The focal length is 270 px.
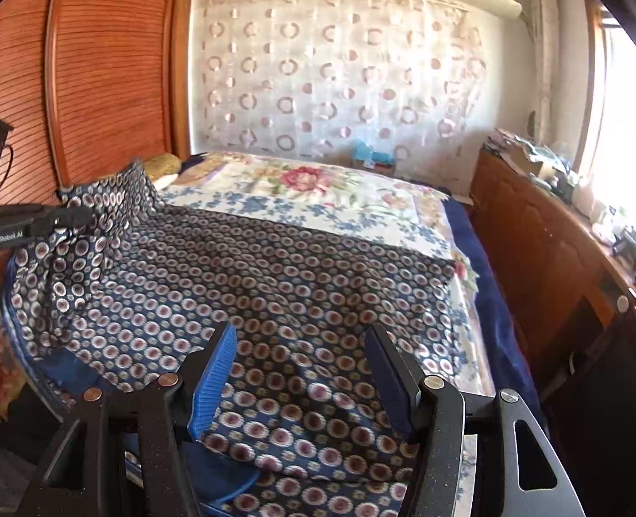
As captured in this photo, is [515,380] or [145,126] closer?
[515,380]

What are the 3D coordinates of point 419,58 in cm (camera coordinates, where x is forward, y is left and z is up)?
(147.9, -76.8, 144.8)

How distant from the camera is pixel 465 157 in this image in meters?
1.84

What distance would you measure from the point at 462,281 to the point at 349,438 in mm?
745

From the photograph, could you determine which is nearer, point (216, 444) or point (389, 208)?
point (216, 444)

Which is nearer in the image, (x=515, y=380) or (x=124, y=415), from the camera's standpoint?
(x=124, y=415)

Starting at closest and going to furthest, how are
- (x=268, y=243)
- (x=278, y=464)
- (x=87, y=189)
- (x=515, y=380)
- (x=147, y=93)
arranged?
(x=278, y=464) → (x=87, y=189) → (x=268, y=243) → (x=515, y=380) → (x=147, y=93)

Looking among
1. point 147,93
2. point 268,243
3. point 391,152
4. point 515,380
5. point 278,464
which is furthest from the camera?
point 391,152

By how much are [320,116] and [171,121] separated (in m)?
1.15

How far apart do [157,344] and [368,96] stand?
2.08m

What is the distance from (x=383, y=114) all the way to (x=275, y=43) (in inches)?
39.64

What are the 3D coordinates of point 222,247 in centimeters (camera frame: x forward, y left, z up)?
(32.8, 12.0, 1.4)

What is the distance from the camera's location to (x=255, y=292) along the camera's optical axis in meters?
0.27

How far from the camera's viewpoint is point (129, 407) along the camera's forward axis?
0.06 m

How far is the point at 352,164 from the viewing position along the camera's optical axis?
6.170ft

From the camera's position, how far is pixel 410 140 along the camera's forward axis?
1.88 metres

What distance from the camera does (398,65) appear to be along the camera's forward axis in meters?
1.55

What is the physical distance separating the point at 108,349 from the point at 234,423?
14.2 centimetres

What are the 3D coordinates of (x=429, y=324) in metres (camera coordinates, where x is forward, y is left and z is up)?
(0.258, -0.115, -0.067)

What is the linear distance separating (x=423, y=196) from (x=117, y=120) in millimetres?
1486

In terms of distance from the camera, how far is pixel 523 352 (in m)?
1.00

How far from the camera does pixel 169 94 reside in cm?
106.4

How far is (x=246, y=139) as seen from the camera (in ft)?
6.85
